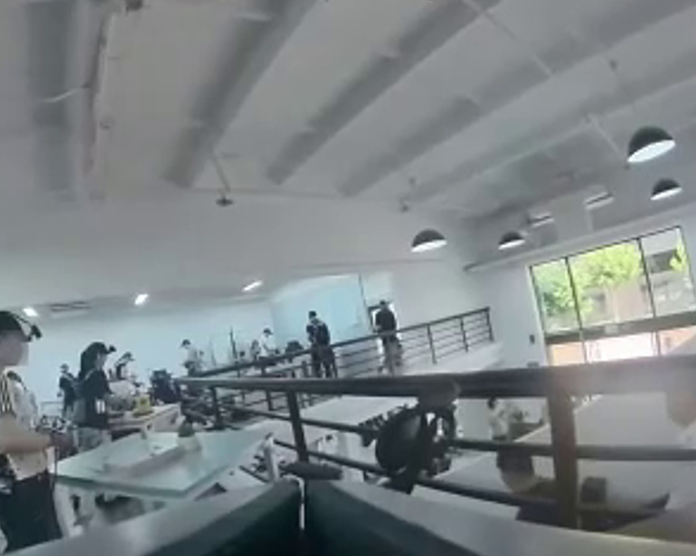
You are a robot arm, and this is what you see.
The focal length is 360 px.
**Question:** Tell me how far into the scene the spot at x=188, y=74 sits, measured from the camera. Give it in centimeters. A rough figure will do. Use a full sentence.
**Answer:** In this image, the depth of the spot at x=188, y=74 is roughly 252 centimeters.

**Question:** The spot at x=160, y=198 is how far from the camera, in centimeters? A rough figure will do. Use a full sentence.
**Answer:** From the viewpoint of this photo, the spot at x=160, y=198 is 393 centimeters away.

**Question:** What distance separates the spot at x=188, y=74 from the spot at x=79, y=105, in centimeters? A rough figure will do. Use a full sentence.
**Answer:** The actual distance between the spot at x=188, y=74 and the spot at x=79, y=105 is close to 88 centimeters.

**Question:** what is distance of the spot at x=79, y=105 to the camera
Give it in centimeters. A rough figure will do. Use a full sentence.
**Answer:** From the viewpoint of this photo, the spot at x=79, y=105 is 214 centimeters away.

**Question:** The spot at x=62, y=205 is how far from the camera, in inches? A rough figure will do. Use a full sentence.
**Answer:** The z-distance from the camera to the spot at x=62, y=205 is 127 inches.

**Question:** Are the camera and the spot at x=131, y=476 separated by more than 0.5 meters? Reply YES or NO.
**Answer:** YES.

